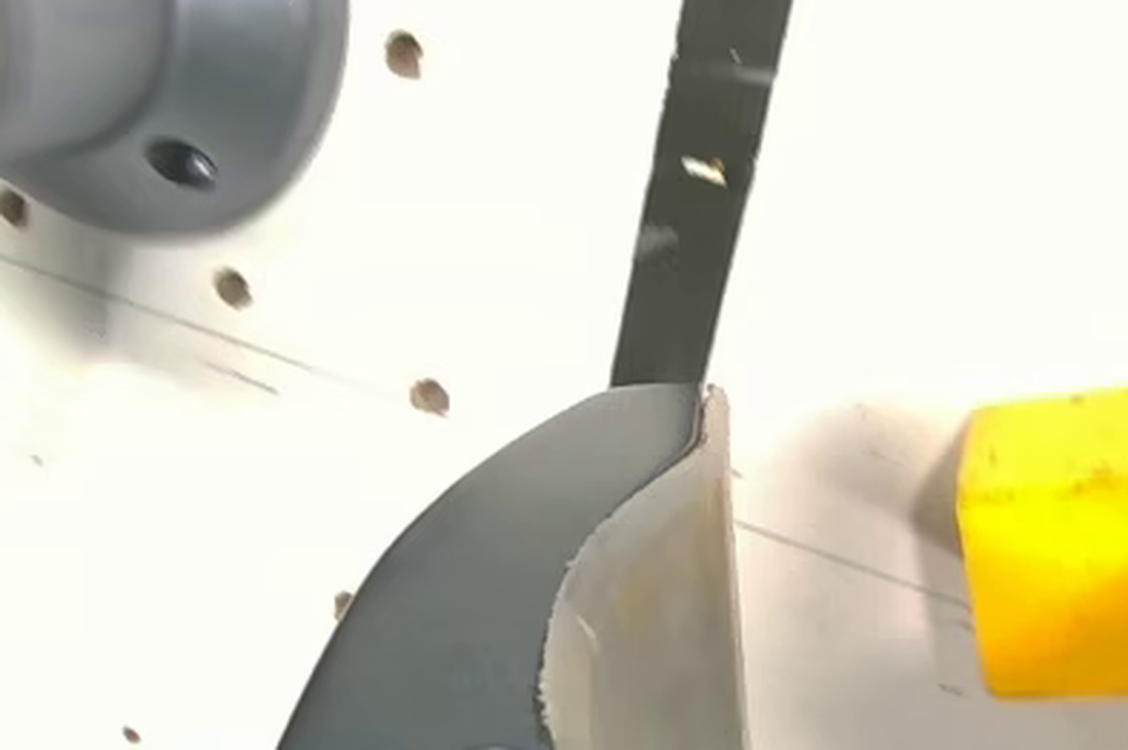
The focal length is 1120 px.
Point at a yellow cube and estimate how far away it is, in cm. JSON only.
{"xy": [1095, 536], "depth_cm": 17.4}
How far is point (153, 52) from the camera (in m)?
0.20
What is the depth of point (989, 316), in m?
0.20
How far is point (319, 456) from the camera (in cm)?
26.1
